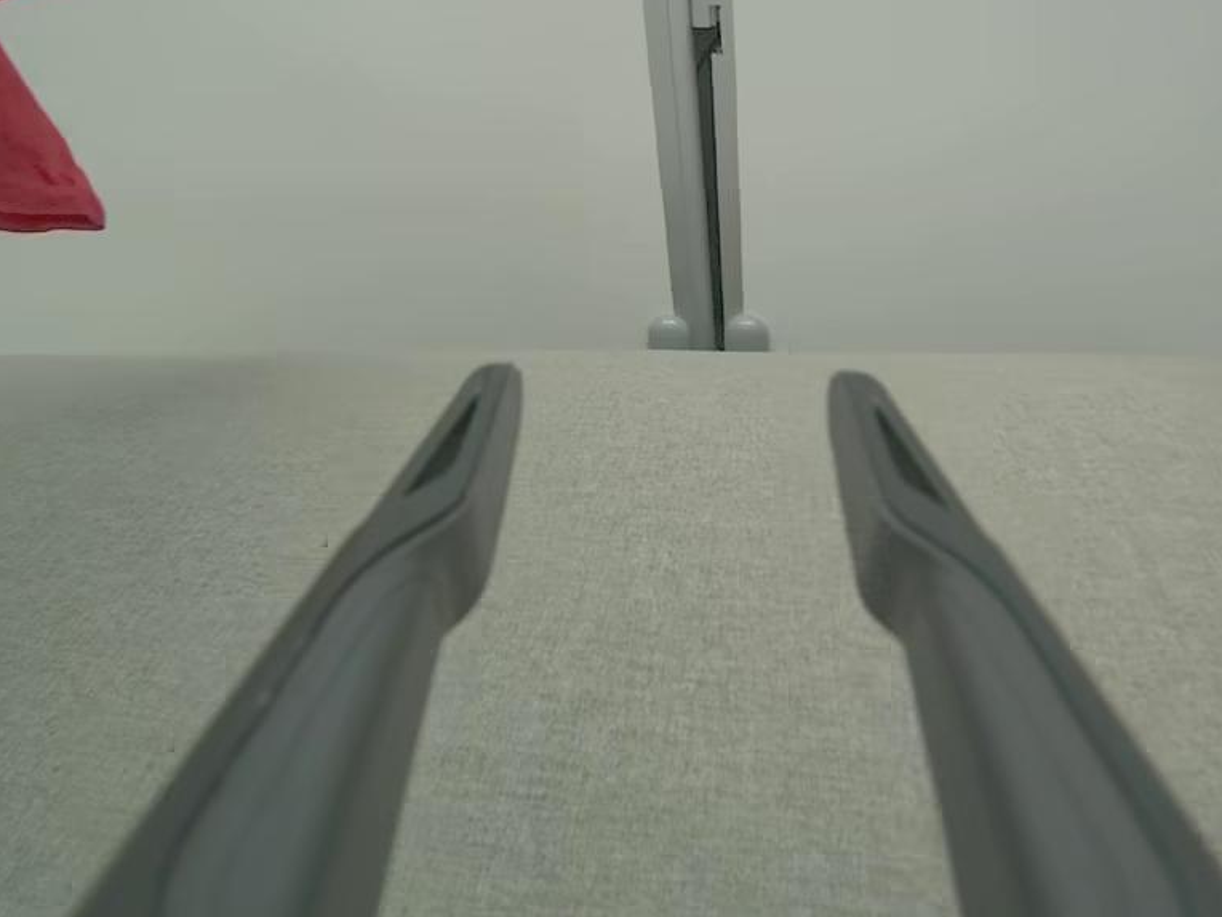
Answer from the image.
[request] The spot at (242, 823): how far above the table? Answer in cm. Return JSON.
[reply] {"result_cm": 13.3}
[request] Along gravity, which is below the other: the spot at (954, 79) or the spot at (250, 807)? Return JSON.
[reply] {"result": "spot at (954, 79)"}
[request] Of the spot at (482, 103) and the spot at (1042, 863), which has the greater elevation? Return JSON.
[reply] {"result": "spot at (1042, 863)"}
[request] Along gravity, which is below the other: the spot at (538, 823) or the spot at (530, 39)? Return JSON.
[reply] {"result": "spot at (538, 823)"}
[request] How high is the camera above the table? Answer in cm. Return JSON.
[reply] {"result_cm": 18.5}
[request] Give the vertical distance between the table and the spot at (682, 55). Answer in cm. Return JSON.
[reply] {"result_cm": 11.1}
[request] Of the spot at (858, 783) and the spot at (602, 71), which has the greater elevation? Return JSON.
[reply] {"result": "spot at (602, 71)"}
